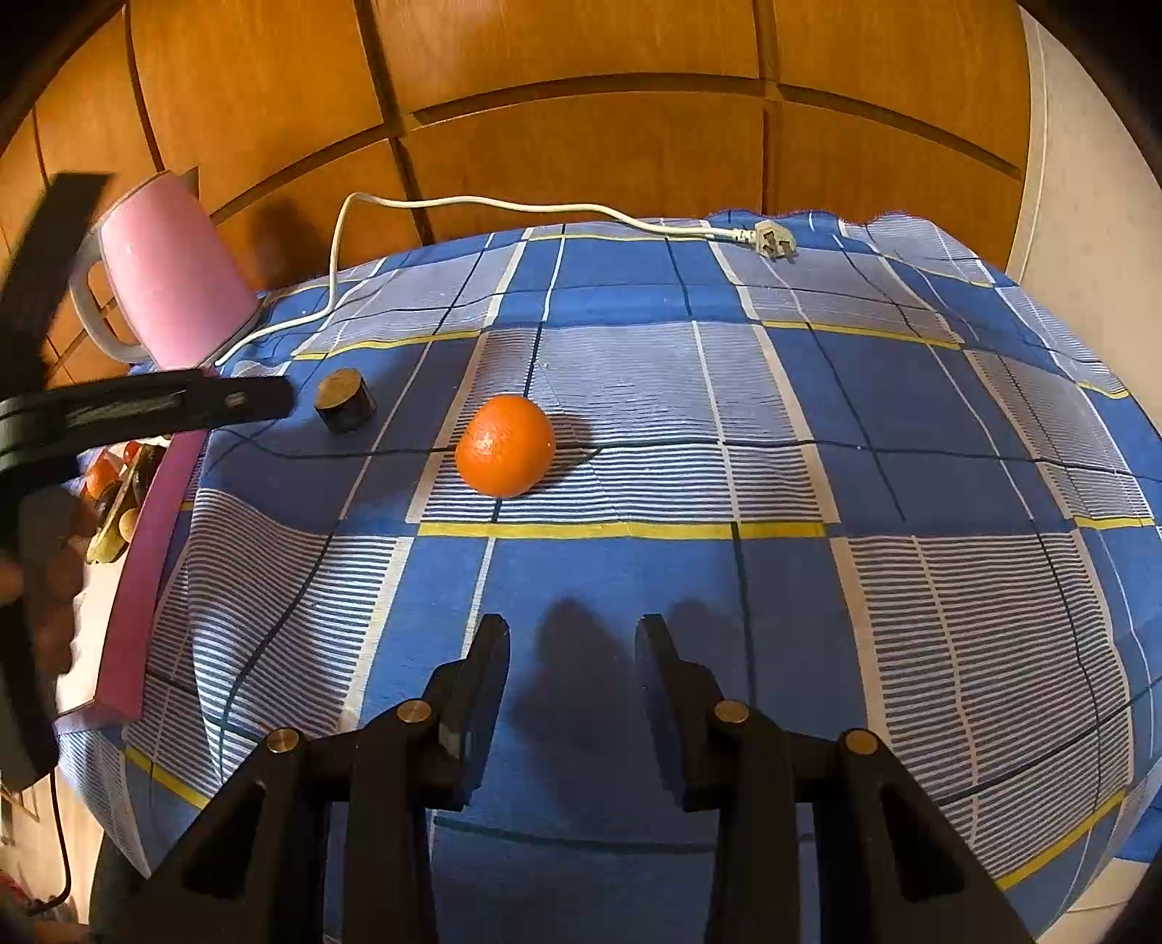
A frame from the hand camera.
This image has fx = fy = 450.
- Would it be a mistake to describe the orange at <507, 445> as being to the right of the plug in this photo?
- Yes.
- After a 90-degree clockwise rotation of the image, is the plug positioned below or above the orange at <507, 445>?
- Below.
- To touch the orange at <507, 445>, would the camera have to travel farther than the plug is from it?
- No.
- With a dark bar growing down from the image's top, would the plug stay uncovered longer than the orange at <507, 445>?
- No.
